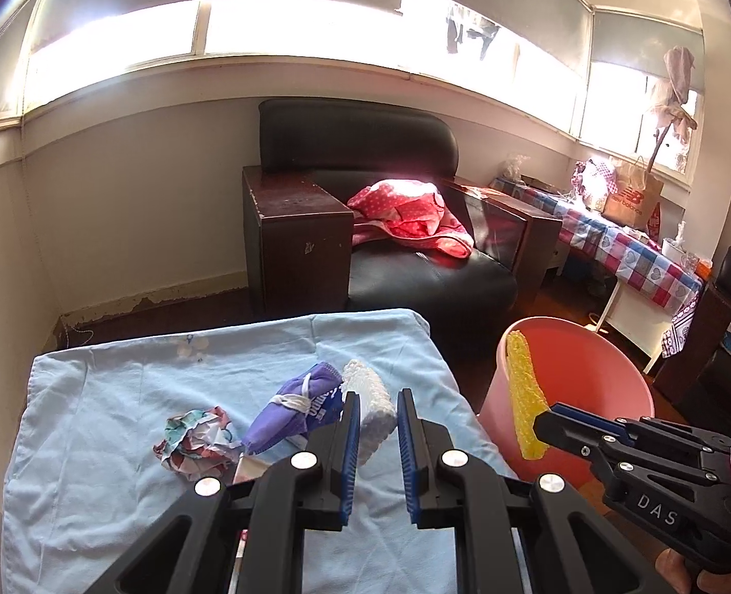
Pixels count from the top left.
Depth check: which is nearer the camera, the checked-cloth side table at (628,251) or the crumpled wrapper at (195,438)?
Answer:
The crumpled wrapper.
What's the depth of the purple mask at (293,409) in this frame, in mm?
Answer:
~220mm.
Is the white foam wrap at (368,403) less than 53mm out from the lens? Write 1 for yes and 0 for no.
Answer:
0
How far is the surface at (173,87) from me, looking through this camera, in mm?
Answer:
~751mm.
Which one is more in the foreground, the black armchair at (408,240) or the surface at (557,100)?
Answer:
The black armchair at (408,240).
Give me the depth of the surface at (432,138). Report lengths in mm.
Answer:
~1142mm.
